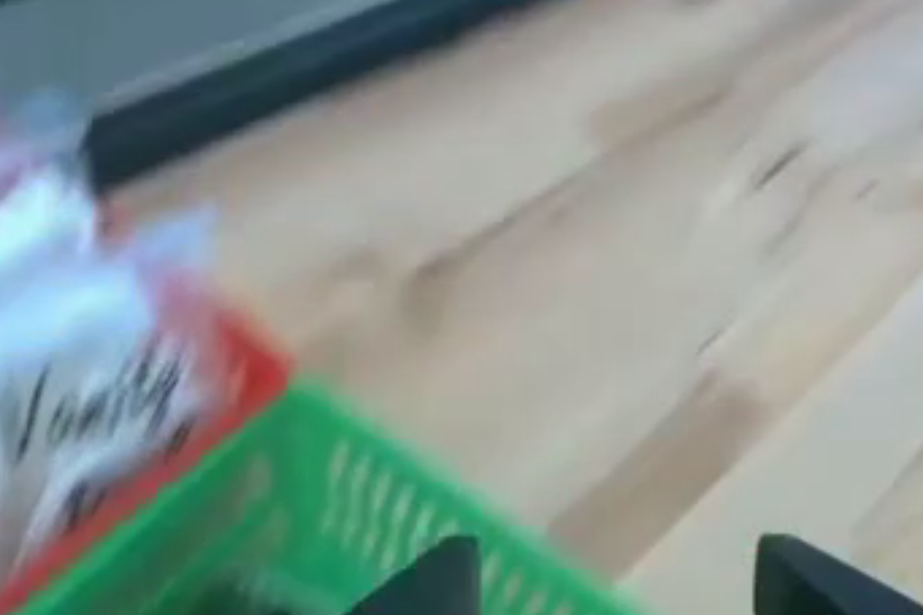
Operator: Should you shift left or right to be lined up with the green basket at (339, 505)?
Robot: For the green basket at (339, 505), it's left.
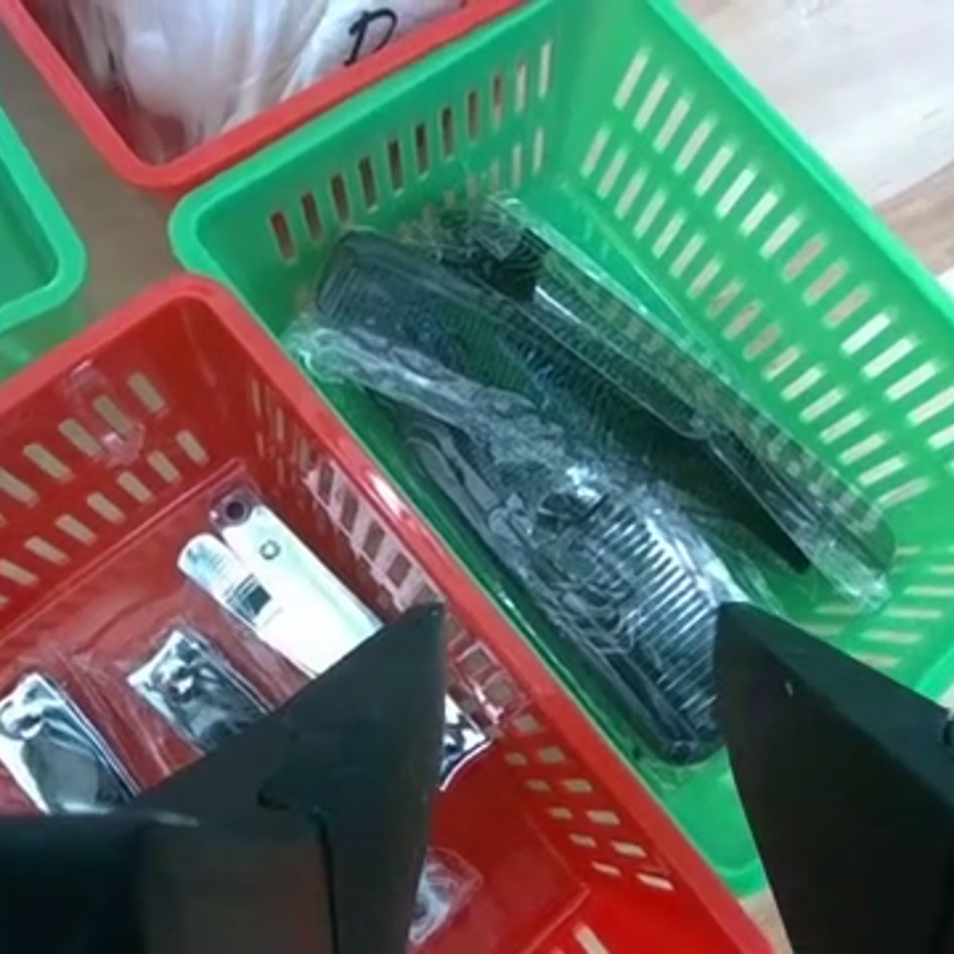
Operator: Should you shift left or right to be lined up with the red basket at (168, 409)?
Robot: For the red basket at (168, 409), it's left.
